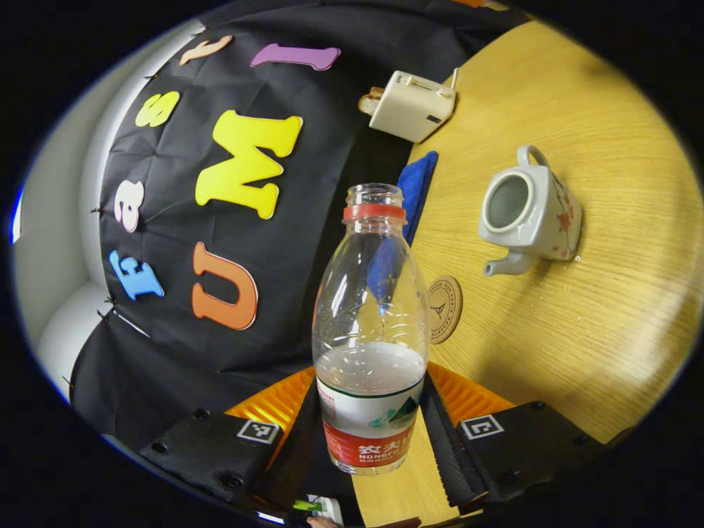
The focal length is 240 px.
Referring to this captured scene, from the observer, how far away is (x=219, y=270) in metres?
0.650

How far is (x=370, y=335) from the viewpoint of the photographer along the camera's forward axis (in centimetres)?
8.9

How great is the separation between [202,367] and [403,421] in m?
0.924

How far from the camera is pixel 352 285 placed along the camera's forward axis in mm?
93

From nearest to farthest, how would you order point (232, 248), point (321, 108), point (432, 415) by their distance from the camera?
point (432, 415)
point (321, 108)
point (232, 248)

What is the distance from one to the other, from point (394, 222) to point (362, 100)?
2.151 feet

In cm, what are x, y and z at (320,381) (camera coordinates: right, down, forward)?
(-1.6, 6.3, 9.7)

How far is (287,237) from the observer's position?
62.3 centimetres

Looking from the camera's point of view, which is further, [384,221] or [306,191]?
[306,191]

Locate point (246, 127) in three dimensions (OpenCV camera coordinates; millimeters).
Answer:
(-322, -456, 524)

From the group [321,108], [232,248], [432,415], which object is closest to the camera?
[432,415]

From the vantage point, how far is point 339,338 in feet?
0.300

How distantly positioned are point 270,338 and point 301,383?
0.656 m

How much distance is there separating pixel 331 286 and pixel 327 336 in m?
0.024

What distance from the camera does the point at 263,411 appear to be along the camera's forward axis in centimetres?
7.8

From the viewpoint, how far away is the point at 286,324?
0.675m

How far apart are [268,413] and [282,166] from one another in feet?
2.104

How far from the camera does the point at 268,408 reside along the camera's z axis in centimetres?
8.1

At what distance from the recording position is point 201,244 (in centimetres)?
63.7

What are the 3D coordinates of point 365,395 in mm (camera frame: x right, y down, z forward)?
(5, 64, 84)

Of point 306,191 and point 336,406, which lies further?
point 306,191

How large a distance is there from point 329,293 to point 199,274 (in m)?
0.755

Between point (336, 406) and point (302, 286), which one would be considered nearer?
point (336, 406)
